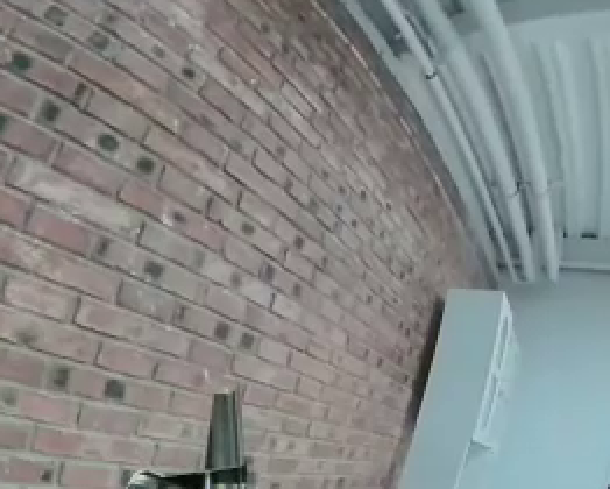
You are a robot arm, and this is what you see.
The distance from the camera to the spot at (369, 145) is 126 cm.
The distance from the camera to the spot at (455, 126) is 160 cm.
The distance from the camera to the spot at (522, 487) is 174 cm.
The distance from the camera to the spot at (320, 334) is 99 cm.
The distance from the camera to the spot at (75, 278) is 52 cm.
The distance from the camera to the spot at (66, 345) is 49 cm.
